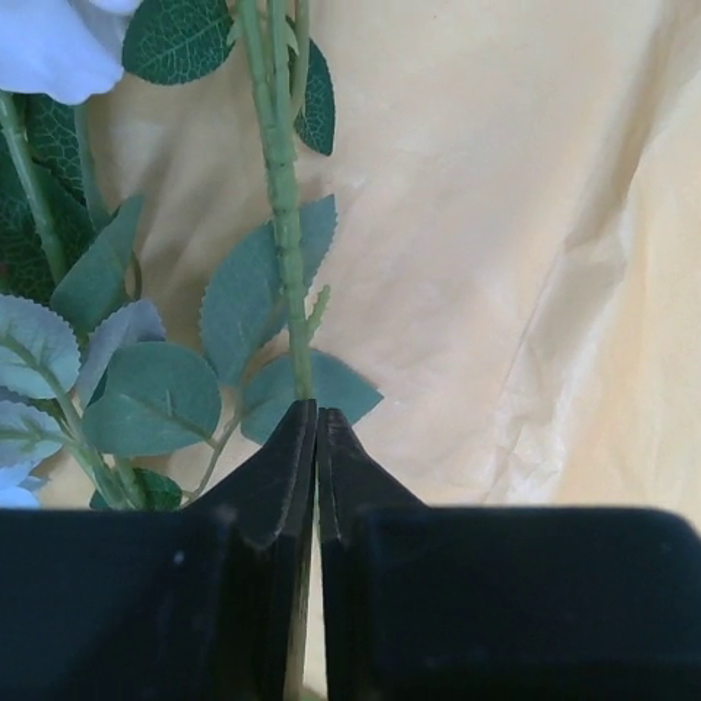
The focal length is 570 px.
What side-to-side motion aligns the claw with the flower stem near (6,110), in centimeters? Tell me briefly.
Close to 6.0 centimetres to the left.

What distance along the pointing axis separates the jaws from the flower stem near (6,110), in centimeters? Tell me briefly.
Something like 2.5 centimetres.

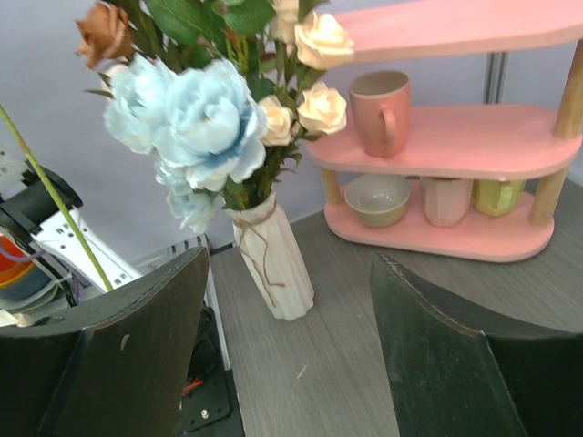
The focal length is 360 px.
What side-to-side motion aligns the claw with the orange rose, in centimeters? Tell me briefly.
Close to 14.3 centimetres to the left.

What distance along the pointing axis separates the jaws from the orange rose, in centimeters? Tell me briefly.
Something like 20.2 centimetres.

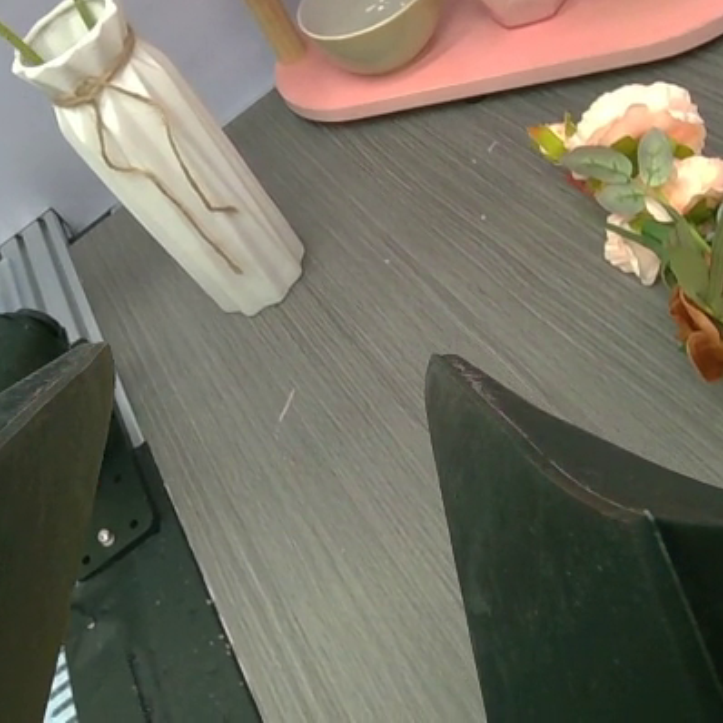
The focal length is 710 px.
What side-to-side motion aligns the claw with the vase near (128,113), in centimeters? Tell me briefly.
Close to 8.3 centimetres to the left.

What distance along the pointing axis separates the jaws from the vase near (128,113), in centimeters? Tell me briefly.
Something like 24.7 centimetres.

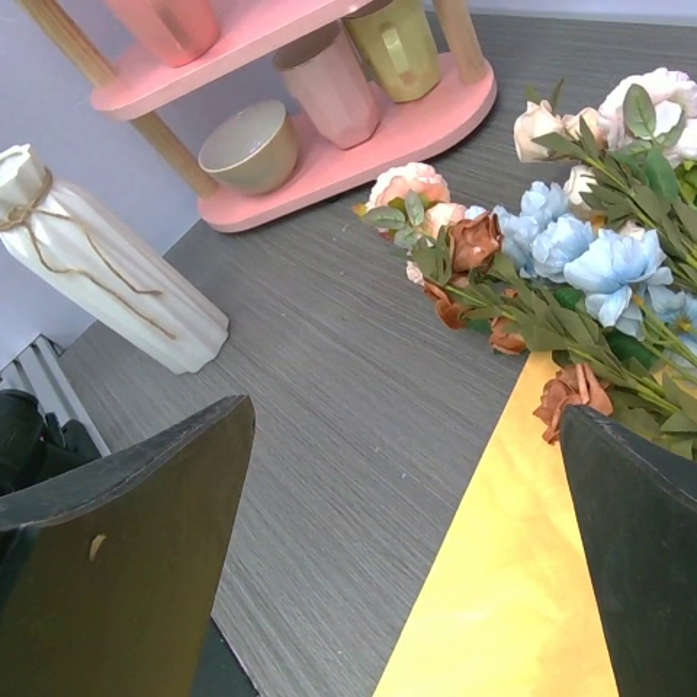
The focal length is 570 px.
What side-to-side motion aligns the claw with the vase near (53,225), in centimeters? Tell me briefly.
Close to 28.0 centimetres to the left.

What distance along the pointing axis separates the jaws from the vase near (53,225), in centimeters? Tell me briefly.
Something like 27.1 centimetres.

